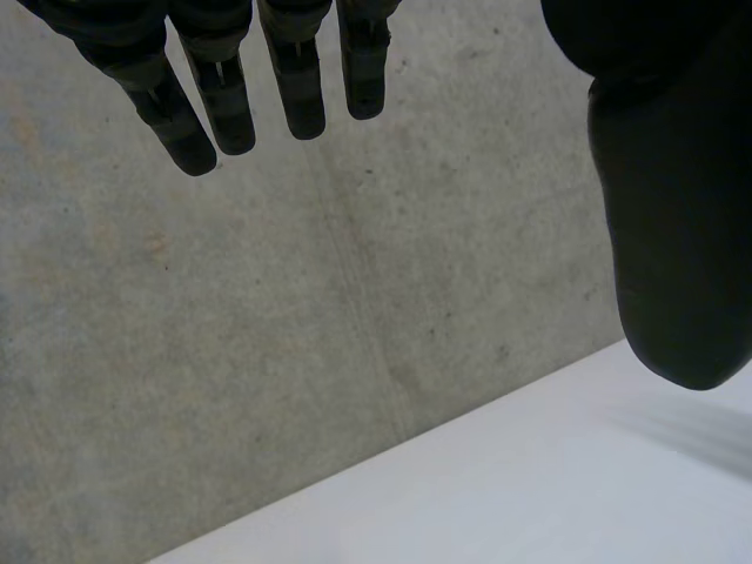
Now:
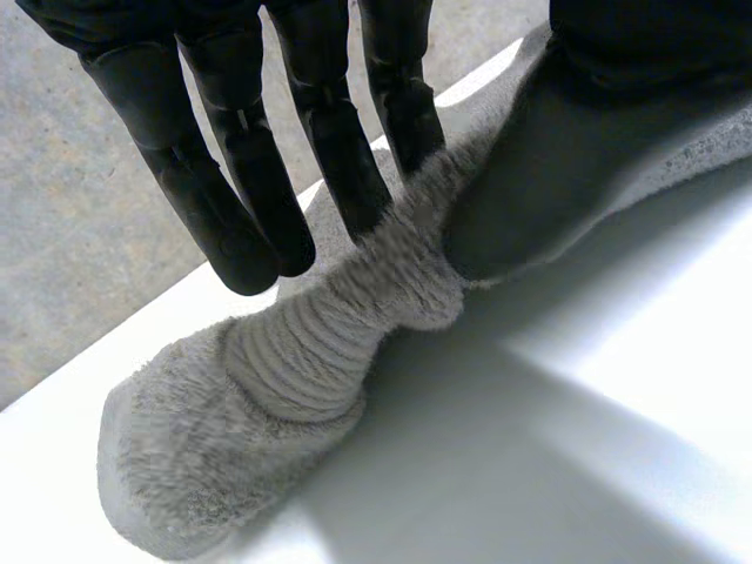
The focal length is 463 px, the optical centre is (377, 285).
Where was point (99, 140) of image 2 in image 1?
[218, 392]
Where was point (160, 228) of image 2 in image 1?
[238, 470]
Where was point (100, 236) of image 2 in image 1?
[189, 468]
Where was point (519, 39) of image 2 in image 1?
[583, 359]
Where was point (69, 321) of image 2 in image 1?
[135, 536]
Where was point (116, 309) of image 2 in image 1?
[177, 533]
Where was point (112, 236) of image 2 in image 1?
[198, 470]
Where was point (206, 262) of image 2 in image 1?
[265, 506]
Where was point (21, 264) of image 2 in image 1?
[120, 480]
